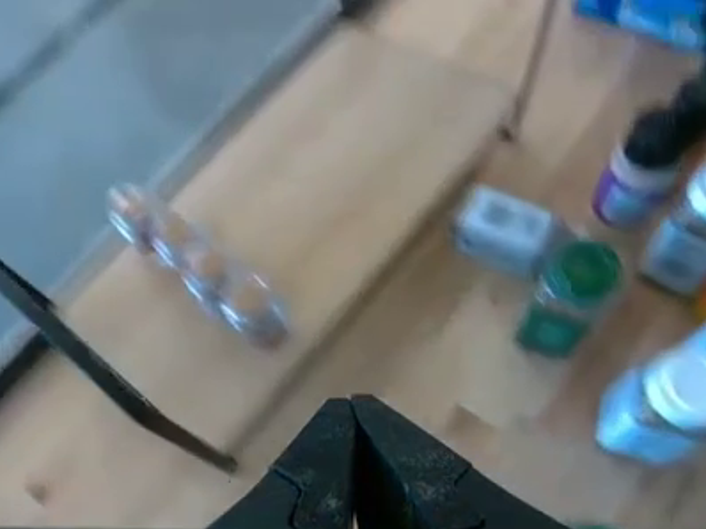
If a crop mistakenly cut the green-lidded jar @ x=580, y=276 out of the photo, which half was kept, left or right? left
After a pan to centre the green-lidded jar that goes twice as far as needed, on which side of centre does the green-lidded jar end up, right or left? left
